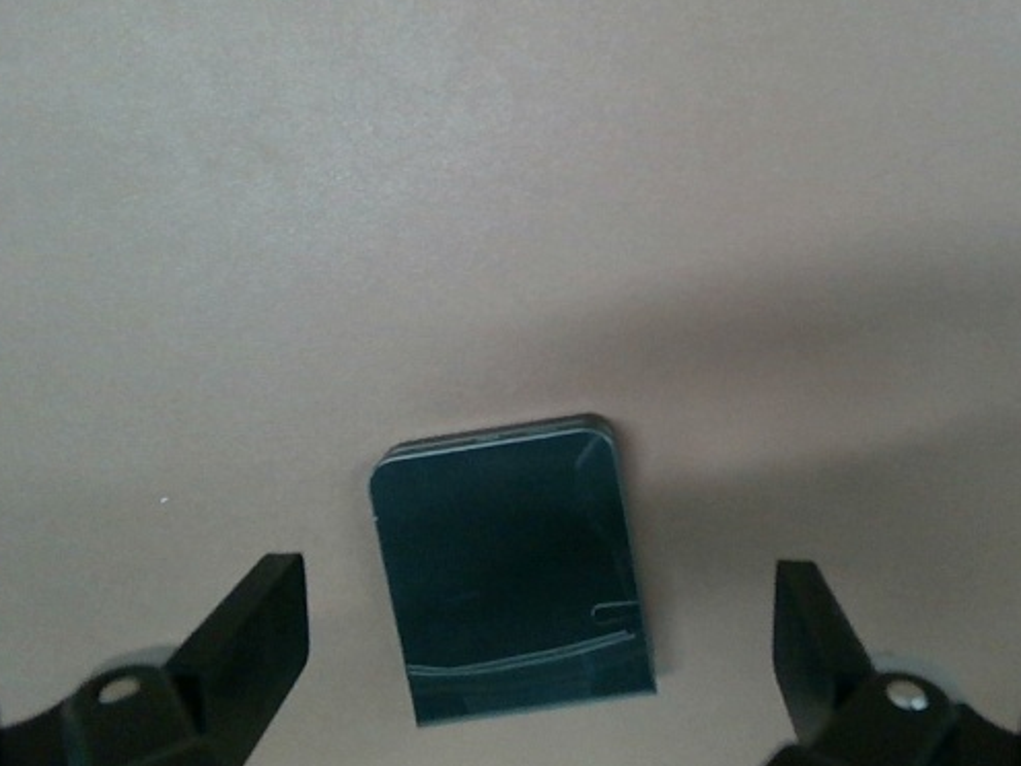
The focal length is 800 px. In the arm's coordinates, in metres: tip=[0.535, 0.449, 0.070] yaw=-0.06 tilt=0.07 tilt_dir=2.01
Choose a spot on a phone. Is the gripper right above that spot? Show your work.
Phone: at (511, 571)
Going straight down, the gripper lands at: (567, 487)
Offset right in the image ≈ -0.017 m
Offset up in the image ≈ -0.025 m
Image right, in the arm's axes = (cos(yaw), sin(yaw)) = (cos(-0.06), sin(-0.06)) = (0.998, -0.060)
Image up, in the arm's axes = (-sin(yaw), cos(yaw)) = (0.060, 0.998)
Move = offset right * image right + offset up * image up = -0.017 * (0.998, -0.060) + (-0.025) * (0.060, 0.998) = (-0.018, -0.024) m
Target = tip + move = (0.535, 0.449) + (-0.018, -0.024) = (0.517, 0.425) m
Distance to move = sqrt((-0.018)^2 + (-0.024)^2) = 0.030 m
Lined up (within 0.02 m)? 0.030 >= 0.02, so no
